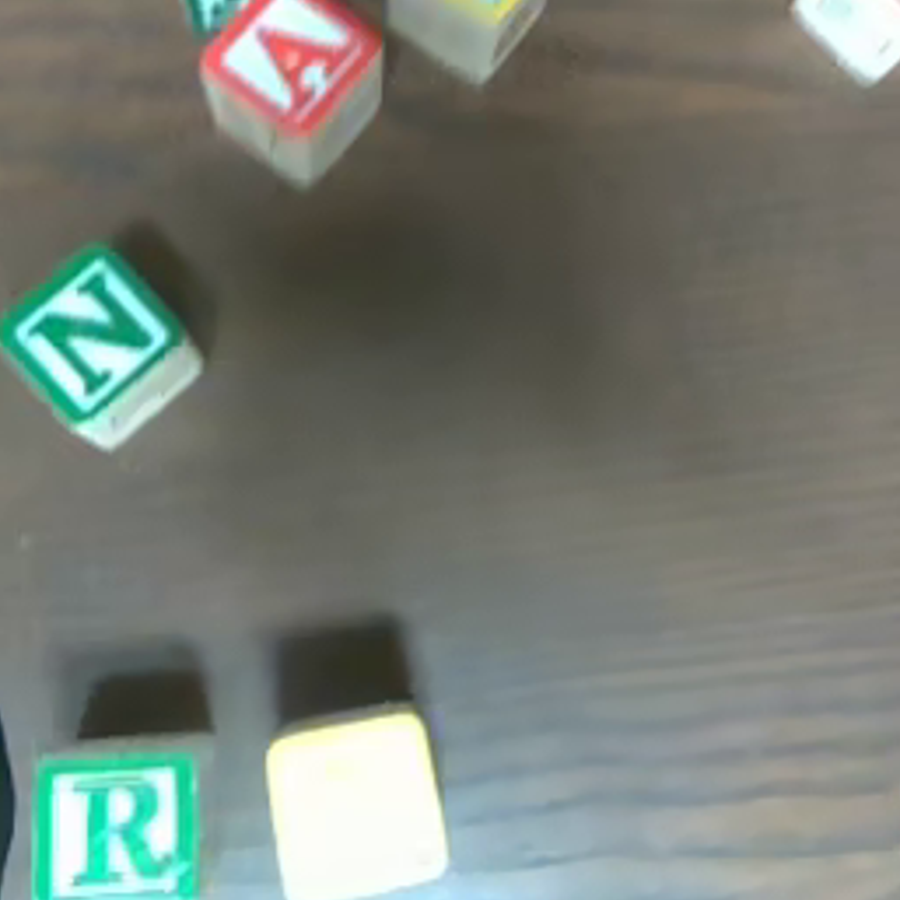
Prompt: The yellow cube at [362, 849]: how wide?
Response: Approximately 1.2 inches

Prompt: Find the true width of the red-lettered cube at [292, 57].
Response: Approximately 1.4 inches

Prompt: Between the green-lettered cube at [89, 337] and the red-lettered cube at [292, 57], what's the distance?
Response: Approximately 2.9 inches

Prompt: From the camera's point of view, is the red-lettered cube at [292, 57] or the yellow cube at [362, 849] farther away?
Response: The red-lettered cube

